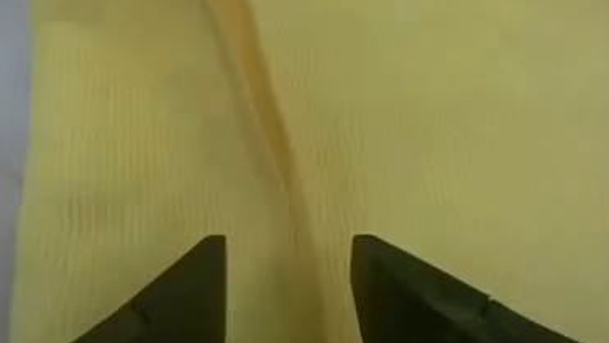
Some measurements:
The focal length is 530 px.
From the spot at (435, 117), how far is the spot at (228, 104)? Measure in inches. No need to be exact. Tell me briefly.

Looks like 2 inches.

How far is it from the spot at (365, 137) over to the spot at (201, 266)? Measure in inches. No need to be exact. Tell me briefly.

3 inches

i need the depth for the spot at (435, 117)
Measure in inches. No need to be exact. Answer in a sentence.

The depth is 6 inches.

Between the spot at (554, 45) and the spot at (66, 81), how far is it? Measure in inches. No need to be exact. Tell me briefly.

Roughly 6 inches.

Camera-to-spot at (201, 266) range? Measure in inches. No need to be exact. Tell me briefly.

Maybe 3 inches.

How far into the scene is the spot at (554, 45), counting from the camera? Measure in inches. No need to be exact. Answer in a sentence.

It's roughly 7 inches from the lens.

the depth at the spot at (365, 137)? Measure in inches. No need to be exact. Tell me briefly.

About 6 inches from the camera.

